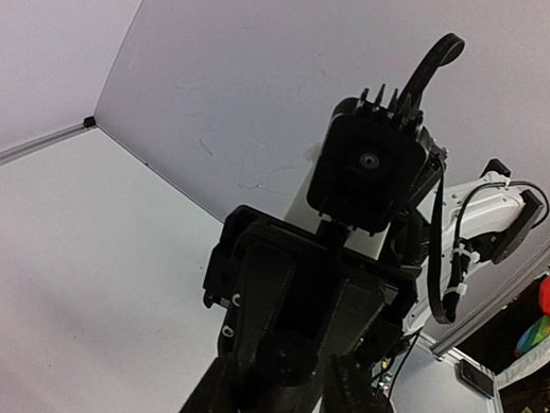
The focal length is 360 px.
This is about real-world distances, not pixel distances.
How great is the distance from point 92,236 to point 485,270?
2.625 feet

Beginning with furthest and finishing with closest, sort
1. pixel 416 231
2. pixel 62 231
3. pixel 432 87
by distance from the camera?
pixel 432 87 → pixel 62 231 → pixel 416 231

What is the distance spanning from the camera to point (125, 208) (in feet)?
2.150

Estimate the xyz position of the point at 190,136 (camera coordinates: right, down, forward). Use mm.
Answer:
(-186, -152, 768)

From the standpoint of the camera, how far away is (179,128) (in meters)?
0.766

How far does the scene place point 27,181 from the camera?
546mm

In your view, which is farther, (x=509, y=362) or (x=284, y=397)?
(x=509, y=362)

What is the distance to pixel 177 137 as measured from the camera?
776 millimetres

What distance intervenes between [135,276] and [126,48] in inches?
20.24

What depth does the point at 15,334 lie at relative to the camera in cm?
36.1

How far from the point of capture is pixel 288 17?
2.022 feet

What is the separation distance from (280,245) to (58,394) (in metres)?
0.383

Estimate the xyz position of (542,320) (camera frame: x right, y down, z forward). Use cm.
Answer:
(106.6, 47.6, 113.4)

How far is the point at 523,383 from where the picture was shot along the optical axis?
1212 mm

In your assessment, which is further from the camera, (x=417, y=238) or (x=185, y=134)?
(x=185, y=134)

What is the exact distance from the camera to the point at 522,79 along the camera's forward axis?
1.772 feet

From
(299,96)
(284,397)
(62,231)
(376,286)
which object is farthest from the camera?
(299,96)

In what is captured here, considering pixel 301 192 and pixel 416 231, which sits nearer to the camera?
pixel 301 192

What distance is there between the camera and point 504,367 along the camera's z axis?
120.9cm

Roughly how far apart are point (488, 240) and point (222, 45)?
591 millimetres

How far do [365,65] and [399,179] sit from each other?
0.566m

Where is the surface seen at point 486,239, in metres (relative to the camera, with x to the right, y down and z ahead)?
(0.274, 0.046, 0.413)
